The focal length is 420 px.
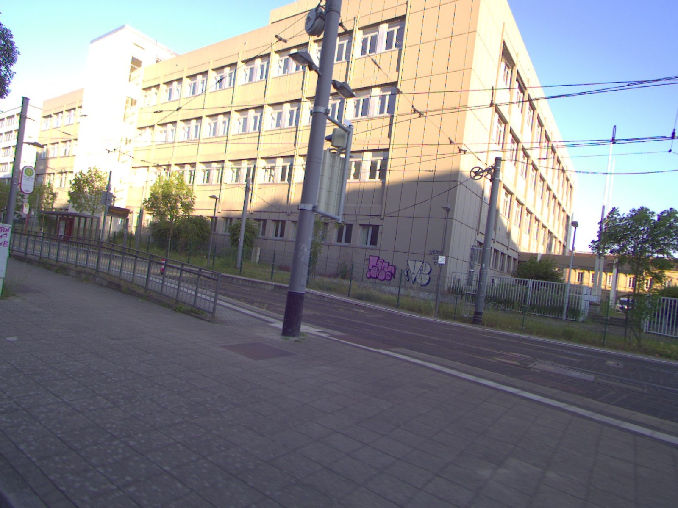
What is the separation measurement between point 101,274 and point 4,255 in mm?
4257

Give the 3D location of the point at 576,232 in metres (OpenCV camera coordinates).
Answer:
(12.97, -1.12, 23.66)

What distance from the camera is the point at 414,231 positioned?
28.1 meters

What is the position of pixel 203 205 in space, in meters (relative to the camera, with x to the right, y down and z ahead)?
(-13.46, -4.58, 40.89)

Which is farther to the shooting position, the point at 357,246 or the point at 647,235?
the point at 357,246

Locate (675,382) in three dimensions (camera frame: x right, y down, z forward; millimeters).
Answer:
(7091, 2628, 9165)

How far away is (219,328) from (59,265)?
29.2 feet

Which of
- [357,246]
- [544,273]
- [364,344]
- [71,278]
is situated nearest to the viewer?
[364,344]

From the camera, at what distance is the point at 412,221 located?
28.3 meters

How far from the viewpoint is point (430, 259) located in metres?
27.3

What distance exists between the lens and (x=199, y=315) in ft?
28.9

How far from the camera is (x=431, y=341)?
10.1m

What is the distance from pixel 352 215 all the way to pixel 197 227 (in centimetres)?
1519

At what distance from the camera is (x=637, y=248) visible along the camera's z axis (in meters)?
14.9

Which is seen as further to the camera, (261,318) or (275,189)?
(275,189)

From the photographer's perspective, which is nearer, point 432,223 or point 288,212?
point 432,223

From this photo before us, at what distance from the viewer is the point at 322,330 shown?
937 cm

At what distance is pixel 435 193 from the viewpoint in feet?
90.4

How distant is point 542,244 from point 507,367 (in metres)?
51.3

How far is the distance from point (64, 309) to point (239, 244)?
2013 cm

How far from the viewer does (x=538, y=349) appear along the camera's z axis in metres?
11.8

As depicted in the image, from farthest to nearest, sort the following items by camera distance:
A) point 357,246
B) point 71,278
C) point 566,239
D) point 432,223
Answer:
point 566,239
point 357,246
point 432,223
point 71,278

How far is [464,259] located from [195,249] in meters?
22.2
